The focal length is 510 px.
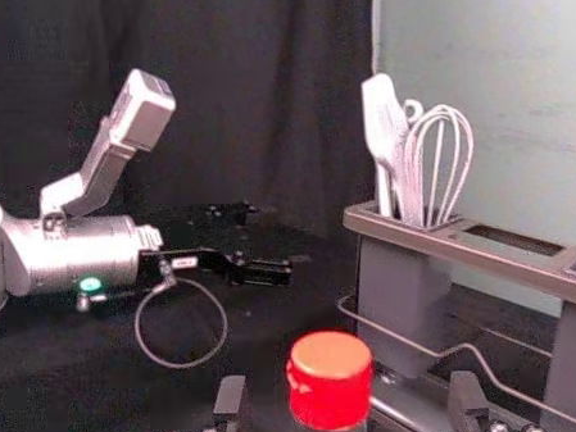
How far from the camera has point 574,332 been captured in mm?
276

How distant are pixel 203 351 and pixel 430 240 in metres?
0.26

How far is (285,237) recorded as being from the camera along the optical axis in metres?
0.79

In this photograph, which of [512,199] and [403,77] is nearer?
[512,199]

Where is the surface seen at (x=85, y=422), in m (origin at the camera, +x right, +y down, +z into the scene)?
(-0.157, 0.160, 0.401)

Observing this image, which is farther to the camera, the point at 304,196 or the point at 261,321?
the point at 304,196

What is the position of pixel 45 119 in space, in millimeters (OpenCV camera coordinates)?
(-354, -141, 751)

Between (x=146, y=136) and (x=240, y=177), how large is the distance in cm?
62.0

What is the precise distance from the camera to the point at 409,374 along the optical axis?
377mm

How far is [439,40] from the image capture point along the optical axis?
0.89 meters

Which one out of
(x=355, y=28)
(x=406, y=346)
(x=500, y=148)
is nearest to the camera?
(x=406, y=346)

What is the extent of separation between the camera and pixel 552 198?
0.81 meters

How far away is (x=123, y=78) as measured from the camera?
80.8 cm

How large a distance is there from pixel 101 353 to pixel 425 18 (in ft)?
2.52

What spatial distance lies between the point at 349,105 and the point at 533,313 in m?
0.56

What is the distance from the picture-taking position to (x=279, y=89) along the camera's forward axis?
94.6 centimetres

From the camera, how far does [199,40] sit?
0.85 metres

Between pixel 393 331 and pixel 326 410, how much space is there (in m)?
0.22

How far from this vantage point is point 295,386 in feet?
0.58

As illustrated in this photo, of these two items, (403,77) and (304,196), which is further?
(304,196)

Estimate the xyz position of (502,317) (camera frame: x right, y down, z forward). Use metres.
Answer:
(0.237, 0.112, 0.548)

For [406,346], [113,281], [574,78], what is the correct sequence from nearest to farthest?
[406,346] < [113,281] < [574,78]

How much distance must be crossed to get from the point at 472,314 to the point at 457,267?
1.389ft
